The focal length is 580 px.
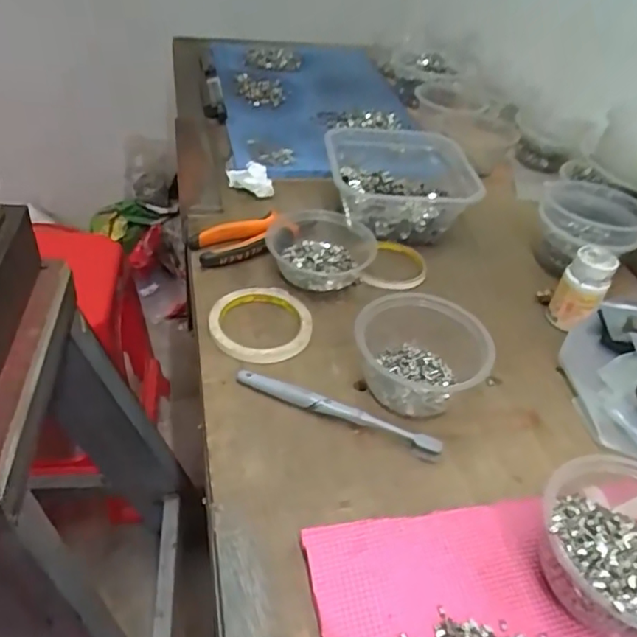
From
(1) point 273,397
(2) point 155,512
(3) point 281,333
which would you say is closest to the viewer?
(1) point 273,397

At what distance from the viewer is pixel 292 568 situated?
0.387 m

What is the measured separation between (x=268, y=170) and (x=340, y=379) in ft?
1.106

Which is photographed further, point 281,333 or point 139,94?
point 139,94

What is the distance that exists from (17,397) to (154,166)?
1.141 metres

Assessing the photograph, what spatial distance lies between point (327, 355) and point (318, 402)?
0.066 m

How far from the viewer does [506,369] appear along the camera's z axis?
21.99 inches

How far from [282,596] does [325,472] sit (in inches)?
3.91

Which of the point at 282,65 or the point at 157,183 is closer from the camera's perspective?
the point at 282,65

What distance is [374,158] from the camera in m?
0.785

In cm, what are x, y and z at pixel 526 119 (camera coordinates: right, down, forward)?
(32.0, -30.6, 89.7)

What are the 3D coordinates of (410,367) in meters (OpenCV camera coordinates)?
(0.083, 0.044, 0.526)

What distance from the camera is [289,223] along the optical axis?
0.648 meters

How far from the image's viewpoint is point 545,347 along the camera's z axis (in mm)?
589

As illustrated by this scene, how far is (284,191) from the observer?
77.8 centimetres

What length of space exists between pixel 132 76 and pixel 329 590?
28.12 inches

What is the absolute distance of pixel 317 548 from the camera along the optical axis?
390 millimetres

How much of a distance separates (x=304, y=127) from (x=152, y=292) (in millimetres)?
852

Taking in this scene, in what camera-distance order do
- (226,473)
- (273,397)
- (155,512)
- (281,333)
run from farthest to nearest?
(155,512) → (281,333) → (273,397) → (226,473)

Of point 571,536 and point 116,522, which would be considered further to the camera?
point 116,522

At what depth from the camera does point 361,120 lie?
90.0 centimetres

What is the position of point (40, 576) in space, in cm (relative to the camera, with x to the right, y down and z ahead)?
(-25.7, 23.9, 53.8)

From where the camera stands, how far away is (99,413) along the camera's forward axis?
80.1 centimetres
